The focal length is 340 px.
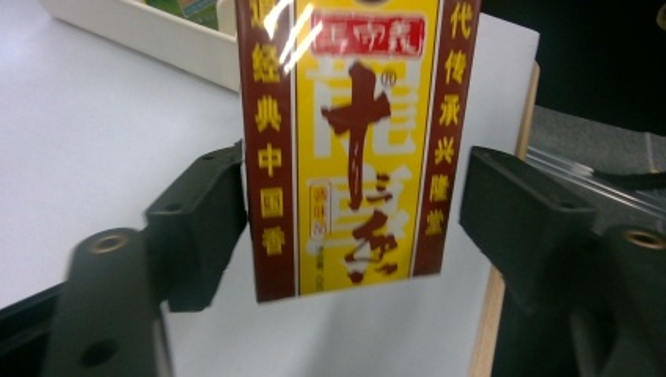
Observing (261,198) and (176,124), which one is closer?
(261,198)

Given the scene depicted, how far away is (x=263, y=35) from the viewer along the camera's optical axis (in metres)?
0.069

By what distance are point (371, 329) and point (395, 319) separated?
0.041 feet

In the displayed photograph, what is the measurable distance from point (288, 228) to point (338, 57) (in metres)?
0.040

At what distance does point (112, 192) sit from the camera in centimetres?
18.6

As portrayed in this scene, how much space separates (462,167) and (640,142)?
1.524m

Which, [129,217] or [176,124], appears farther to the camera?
[176,124]

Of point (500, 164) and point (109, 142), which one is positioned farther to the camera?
point (109, 142)

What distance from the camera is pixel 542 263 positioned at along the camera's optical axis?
0.066m

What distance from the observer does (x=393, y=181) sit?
0.084 metres

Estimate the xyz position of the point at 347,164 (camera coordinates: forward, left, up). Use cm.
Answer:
(8.1, -0.3, 0.6)

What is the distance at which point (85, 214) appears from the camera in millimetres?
177

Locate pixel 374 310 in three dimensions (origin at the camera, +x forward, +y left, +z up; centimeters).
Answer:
(16.2, -2.0, -5.8)

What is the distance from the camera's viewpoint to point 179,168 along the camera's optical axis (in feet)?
0.650

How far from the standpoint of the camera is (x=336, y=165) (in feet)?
0.263

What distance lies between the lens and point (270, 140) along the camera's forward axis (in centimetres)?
7.7

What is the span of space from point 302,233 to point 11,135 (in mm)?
225

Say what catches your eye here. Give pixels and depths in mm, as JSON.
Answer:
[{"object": "box", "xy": [354, 142], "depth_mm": 80}]
